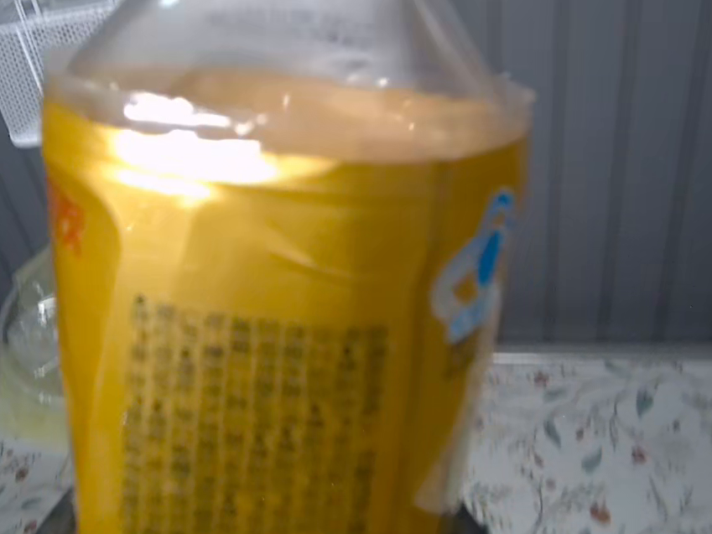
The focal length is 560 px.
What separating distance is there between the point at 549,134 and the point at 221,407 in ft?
1.903

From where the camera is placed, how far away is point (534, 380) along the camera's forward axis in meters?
0.685

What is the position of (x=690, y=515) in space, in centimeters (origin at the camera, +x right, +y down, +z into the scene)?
(27.6, 19.2, 56.0)

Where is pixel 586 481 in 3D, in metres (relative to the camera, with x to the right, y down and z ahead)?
(0.206, 0.180, 0.591)

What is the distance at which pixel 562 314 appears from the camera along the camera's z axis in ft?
2.344

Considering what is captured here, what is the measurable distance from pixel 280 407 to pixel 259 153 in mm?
24

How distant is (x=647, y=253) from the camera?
0.656m

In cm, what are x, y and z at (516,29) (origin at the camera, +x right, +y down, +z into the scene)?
(14.3, -20.5, 52.4)

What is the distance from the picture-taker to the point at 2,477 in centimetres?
63.6

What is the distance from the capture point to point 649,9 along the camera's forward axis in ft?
1.669

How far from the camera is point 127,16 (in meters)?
0.060

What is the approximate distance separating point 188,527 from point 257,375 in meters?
0.018

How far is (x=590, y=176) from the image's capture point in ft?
1.993

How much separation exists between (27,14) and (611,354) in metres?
0.723

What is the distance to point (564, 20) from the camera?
51.7 cm

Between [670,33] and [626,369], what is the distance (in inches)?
13.15

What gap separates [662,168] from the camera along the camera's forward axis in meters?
0.595
